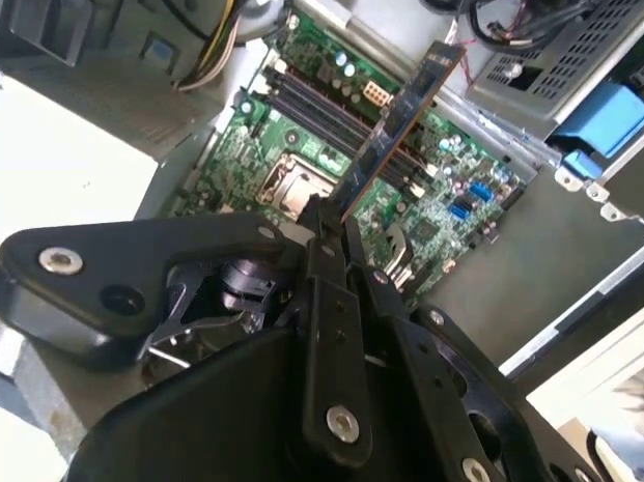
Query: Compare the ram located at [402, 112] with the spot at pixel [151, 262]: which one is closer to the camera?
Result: spot at pixel [151, 262]
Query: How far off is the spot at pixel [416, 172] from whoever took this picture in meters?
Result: 0.345
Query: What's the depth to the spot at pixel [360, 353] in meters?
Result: 0.081
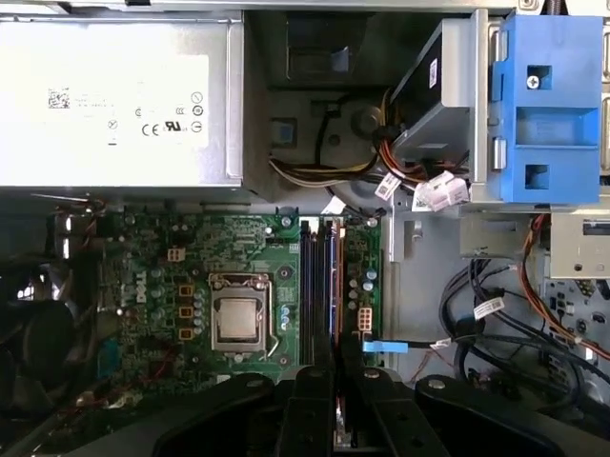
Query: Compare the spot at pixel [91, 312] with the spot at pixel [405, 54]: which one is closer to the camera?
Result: spot at pixel [405, 54]
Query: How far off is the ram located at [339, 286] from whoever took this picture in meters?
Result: 0.304
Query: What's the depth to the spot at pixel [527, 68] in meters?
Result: 0.162
